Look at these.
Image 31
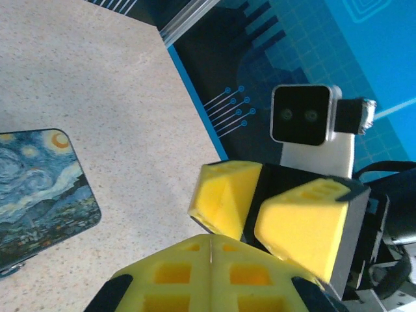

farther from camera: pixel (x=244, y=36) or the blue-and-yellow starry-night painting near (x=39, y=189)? pixel (x=244, y=36)
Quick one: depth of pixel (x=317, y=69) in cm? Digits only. 62.8
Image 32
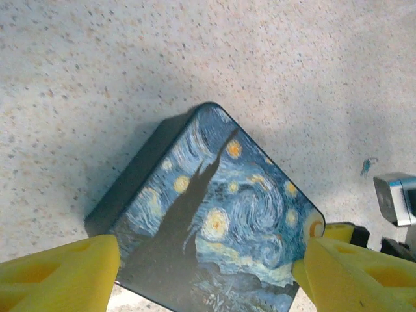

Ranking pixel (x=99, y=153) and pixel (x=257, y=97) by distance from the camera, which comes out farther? pixel (x=257, y=97)
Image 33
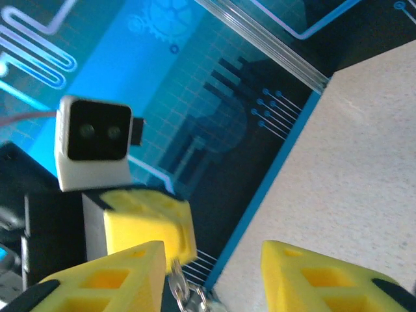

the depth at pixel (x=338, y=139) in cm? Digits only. 56.2
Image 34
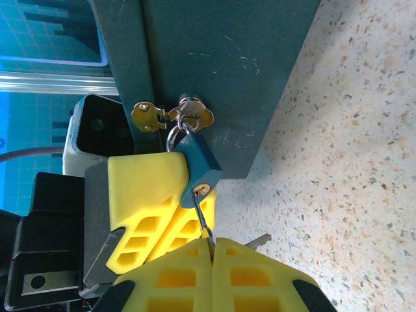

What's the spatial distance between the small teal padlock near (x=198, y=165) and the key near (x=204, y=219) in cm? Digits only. 2.2
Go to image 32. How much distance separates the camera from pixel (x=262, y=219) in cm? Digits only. 19.8
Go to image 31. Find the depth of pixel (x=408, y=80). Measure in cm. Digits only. 54.2
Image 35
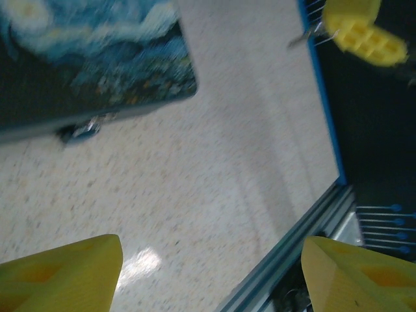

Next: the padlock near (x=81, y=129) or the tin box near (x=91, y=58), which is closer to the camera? tin box
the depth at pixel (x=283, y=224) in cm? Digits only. 41.5
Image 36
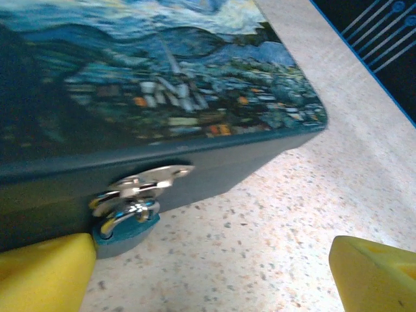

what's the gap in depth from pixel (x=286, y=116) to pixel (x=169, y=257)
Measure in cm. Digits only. 3.1
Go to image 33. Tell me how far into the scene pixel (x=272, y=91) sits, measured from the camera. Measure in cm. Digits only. 79.3
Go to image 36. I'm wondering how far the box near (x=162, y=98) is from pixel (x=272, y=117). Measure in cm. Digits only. 3.9
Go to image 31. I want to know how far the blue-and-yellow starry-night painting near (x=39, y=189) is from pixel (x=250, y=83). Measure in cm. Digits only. 59.4
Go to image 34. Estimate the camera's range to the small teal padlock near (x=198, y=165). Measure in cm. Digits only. 10.2
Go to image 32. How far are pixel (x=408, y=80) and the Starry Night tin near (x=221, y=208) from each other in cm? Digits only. 53.4
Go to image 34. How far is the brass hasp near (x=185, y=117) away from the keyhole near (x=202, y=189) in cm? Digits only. 3.5
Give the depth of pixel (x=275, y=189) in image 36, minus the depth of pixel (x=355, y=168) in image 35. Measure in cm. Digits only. -45.1
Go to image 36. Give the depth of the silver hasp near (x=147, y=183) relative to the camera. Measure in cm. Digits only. 6.8
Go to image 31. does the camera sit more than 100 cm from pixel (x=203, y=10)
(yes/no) no
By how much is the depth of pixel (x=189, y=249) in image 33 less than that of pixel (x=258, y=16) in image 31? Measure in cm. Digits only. 55.8
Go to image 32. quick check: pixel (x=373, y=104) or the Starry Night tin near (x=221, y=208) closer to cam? Starry Night tin near (x=221, y=208)
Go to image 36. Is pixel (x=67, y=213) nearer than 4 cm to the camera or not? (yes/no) no
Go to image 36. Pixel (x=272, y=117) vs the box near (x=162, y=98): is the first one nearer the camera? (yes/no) no
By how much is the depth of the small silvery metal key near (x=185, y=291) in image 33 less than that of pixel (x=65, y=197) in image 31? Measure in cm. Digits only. 15.8
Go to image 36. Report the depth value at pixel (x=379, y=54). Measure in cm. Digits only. 51.5
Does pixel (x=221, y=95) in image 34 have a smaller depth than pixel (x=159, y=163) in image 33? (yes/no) yes
